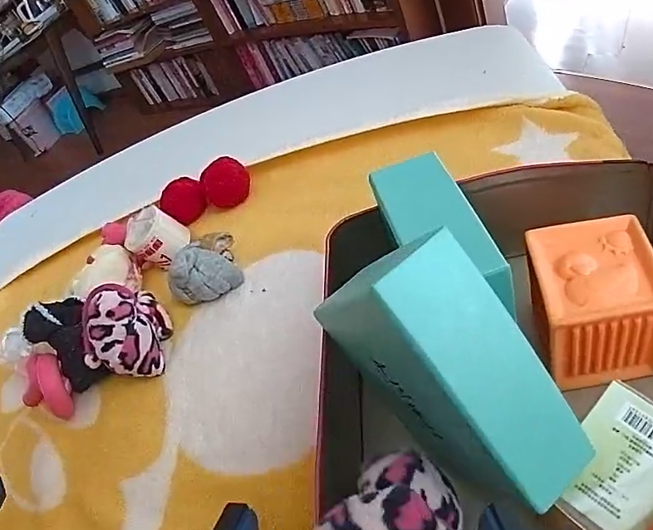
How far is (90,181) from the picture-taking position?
0.609 metres

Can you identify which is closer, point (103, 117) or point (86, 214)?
point (86, 214)

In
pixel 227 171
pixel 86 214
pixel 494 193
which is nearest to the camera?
pixel 494 193

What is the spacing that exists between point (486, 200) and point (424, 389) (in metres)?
0.135

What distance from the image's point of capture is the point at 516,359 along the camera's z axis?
5.16 inches

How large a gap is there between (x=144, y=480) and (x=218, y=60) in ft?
6.766

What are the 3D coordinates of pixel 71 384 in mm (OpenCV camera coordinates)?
(-177, 73, 315)

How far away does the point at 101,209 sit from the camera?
52.6 centimetres

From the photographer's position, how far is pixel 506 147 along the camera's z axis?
1.115ft

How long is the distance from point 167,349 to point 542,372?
257 mm

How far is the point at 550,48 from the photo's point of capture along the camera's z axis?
5.764 ft

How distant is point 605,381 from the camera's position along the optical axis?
0.199 m

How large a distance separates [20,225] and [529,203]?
2.175ft

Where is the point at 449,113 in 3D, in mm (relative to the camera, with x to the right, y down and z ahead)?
(91, -120, 373)

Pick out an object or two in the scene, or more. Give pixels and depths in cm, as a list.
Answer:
- yellow blanket (110, 481): 26.9 cm

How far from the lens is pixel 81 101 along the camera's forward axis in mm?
2229

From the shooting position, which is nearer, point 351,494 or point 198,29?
point 351,494

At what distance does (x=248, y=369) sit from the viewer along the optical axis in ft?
0.940
